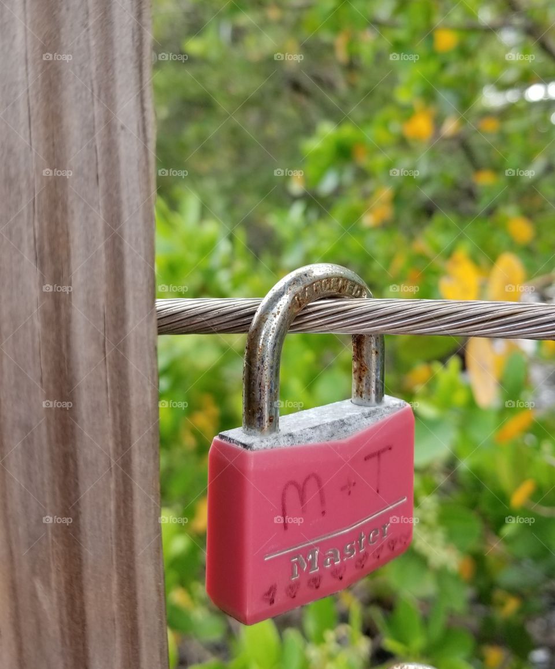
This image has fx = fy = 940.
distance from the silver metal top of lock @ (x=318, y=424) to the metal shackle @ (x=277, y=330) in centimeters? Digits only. 2.0
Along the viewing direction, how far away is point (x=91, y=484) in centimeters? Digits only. 15.7
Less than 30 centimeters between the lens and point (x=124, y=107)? Yes.
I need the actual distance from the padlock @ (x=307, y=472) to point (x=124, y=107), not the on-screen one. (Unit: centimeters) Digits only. 7.3
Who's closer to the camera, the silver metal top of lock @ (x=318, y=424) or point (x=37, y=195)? point (x=37, y=195)
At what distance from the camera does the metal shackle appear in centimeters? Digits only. 17.2
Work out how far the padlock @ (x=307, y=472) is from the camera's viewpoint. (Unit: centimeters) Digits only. 17.5
